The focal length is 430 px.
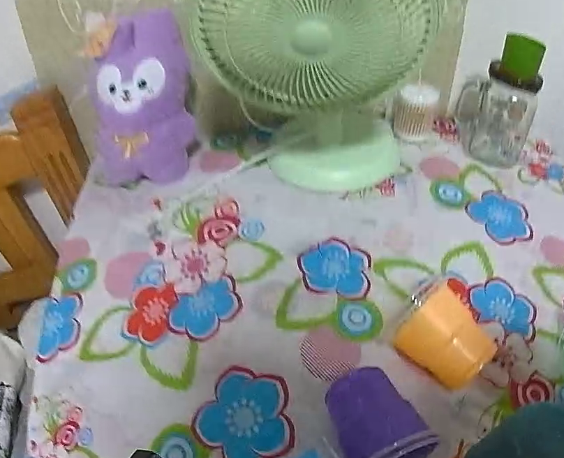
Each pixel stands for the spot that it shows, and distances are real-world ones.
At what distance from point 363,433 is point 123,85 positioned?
0.463 m

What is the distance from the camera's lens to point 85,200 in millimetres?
557

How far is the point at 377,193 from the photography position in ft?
1.684

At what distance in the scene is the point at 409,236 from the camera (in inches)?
18.06

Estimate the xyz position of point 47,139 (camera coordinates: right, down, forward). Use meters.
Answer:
(-0.334, -0.145, 0.541)

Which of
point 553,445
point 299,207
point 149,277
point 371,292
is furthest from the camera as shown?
point 299,207

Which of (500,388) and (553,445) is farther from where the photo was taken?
(500,388)

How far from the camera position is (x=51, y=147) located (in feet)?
1.810

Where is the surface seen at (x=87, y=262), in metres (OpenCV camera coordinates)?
(-0.231, 0.028, 0.473)

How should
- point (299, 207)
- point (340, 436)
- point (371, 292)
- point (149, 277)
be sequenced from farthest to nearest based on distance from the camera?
1. point (299, 207)
2. point (149, 277)
3. point (371, 292)
4. point (340, 436)

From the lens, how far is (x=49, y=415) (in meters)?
0.341

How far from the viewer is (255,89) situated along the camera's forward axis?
0.407m

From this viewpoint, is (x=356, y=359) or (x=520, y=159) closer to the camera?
(x=356, y=359)

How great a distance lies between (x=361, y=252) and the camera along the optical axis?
447 millimetres

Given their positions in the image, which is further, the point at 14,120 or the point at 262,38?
the point at 14,120

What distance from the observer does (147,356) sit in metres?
0.378

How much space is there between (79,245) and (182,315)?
0.191 metres

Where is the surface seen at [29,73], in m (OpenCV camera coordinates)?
(-0.364, -0.244, 0.515)

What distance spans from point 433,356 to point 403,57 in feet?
0.874

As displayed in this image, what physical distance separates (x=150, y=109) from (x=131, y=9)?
0.150 m

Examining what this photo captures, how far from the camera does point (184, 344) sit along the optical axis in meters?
0.385

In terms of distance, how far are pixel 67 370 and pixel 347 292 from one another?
29.2cm

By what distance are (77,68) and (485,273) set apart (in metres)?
0.587
